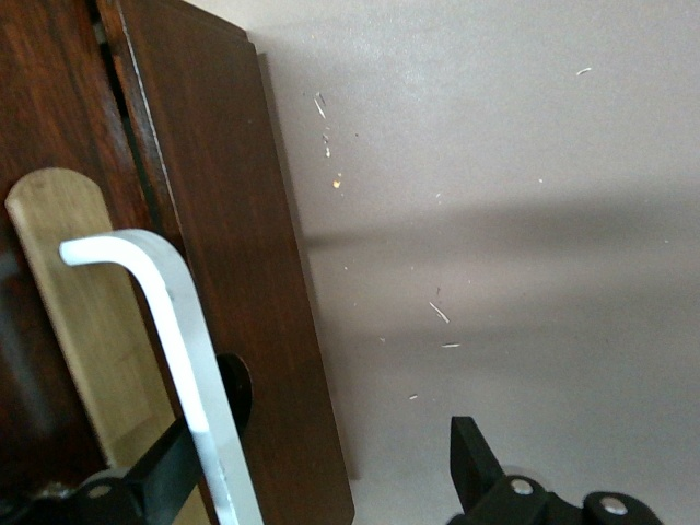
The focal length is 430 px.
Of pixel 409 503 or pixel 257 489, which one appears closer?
pixel 257 489

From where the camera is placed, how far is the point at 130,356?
0.462 feet

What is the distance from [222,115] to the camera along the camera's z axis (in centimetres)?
20.3

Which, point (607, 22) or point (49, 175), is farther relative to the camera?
point (607, 22)

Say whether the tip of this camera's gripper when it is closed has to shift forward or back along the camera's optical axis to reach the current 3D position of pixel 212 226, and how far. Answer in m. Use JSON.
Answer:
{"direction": "forward", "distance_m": 0.021}

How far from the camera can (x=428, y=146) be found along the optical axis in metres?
0.24

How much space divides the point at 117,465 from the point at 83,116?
0.11 metres

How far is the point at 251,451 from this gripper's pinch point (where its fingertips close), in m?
0.05

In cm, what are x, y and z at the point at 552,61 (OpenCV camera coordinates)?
(10.0, -10.3, 21.1)

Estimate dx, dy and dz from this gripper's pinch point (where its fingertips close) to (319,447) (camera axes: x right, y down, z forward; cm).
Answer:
(-1.1, 5.2, 10.3)

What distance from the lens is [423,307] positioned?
0.867 feet

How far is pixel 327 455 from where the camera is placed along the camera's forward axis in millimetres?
277

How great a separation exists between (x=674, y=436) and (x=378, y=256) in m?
0.20

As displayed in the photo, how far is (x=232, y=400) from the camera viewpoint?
17.2 cm

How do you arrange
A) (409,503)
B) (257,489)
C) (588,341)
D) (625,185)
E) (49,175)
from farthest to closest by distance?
1. (409,503)
2. (588,341)
3. (625,185)
4. (257,489)
5. (49,175)

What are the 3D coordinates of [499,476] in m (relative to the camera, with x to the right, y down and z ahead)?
(0.040, 0.057, 0.114)

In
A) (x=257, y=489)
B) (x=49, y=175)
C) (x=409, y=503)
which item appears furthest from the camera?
(x=409, y=503)

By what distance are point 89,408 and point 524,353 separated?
0.736 feet

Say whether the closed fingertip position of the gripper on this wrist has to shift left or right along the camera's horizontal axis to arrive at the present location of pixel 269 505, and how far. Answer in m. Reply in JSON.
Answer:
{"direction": "left", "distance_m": 0.030}

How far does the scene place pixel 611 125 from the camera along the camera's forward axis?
8.34 inches

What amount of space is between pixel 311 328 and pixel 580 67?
208 millimetres

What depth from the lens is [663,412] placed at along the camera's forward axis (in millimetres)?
243

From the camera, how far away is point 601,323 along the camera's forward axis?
9.42 inches

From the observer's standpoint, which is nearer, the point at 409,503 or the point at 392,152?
the point at 392,152

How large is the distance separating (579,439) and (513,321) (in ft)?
0.29

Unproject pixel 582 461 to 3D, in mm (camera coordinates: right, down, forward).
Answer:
(144, 122, 264)

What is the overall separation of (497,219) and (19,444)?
0.23 metres
